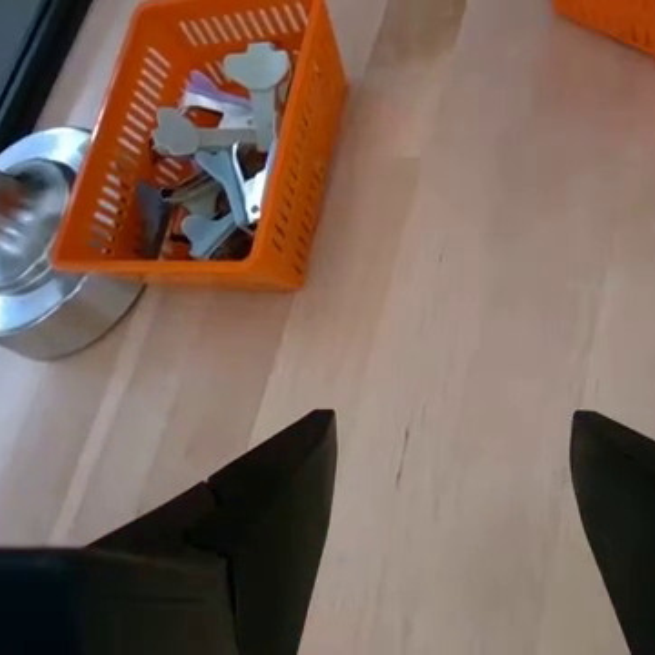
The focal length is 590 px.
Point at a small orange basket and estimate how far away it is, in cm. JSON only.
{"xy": [182, 35], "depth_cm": 31.9}
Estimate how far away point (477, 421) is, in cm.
24.4
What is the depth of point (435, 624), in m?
0.23
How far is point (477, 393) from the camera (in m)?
0.25
